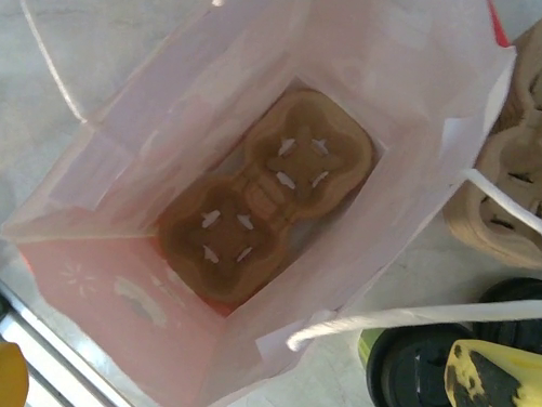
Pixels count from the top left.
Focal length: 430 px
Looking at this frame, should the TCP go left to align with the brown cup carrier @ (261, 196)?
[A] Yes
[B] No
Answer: [B]
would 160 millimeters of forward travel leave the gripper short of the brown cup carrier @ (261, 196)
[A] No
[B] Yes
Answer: [B]
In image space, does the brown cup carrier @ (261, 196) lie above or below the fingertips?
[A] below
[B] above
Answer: [B]
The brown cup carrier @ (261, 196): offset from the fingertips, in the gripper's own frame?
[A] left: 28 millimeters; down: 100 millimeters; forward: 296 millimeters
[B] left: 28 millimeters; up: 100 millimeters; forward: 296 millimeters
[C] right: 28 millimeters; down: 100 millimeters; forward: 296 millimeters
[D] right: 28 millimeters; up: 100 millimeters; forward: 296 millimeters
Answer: [C]
